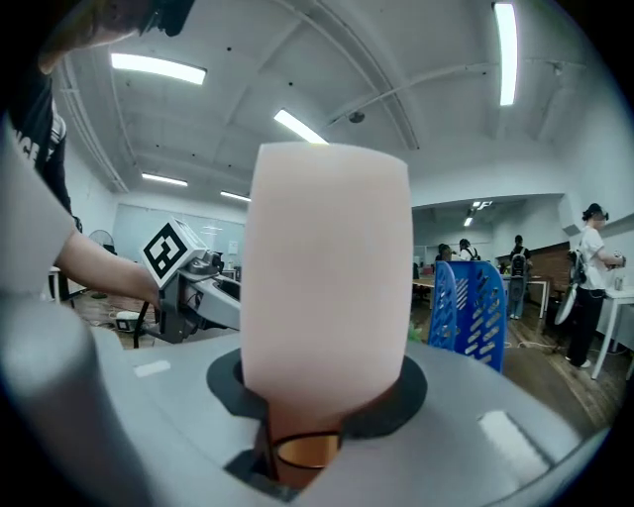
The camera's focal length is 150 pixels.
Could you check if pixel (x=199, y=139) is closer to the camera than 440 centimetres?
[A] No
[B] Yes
[B] Yes
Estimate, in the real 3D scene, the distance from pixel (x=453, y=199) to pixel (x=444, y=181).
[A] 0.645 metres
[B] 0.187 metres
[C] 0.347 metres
[C] 0.347 metres
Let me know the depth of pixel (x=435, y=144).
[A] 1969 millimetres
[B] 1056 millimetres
[A] 1969 millimetres
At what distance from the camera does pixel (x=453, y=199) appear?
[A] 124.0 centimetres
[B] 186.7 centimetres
[B] 186.7 centimetres
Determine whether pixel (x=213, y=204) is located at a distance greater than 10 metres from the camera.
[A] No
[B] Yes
[A] No
